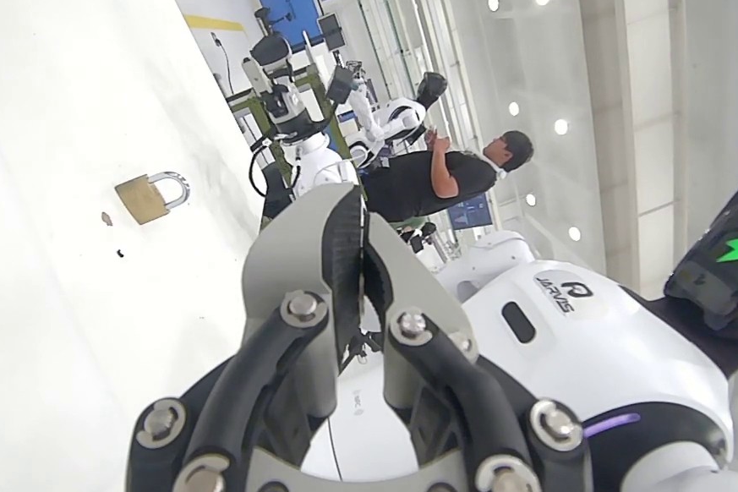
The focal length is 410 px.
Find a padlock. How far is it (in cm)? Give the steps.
Location: (144, 200)
Edge pixels: (146, 175), (163, 215)
Size in the image = sqrt((163 - 146)^2 + (215 - 175)^2) = 43 px
Actual size ≈ 4.3 cm
Distance = focal length * actual size / size in the image = 410 * 4.3 / 43 = 41.0 cm
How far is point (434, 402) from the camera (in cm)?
8.1
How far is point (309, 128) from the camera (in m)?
0.63
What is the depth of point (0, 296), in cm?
23.0
